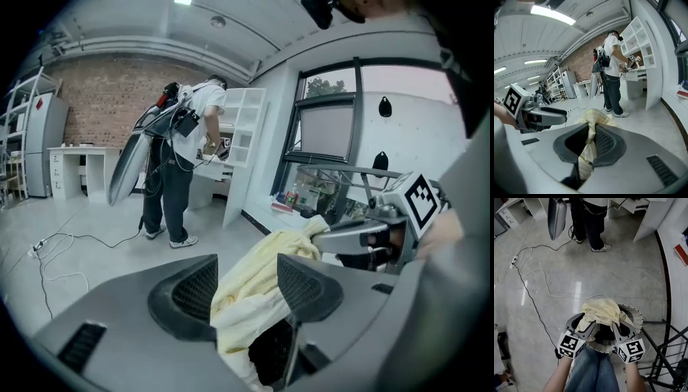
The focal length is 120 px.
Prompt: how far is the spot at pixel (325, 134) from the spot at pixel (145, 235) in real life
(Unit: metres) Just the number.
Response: 2.16

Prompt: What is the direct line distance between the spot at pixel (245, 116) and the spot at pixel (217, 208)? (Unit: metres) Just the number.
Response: 1.43

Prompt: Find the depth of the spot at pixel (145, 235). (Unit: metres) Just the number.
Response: 0.80

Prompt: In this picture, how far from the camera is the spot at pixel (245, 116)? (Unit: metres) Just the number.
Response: 1.41

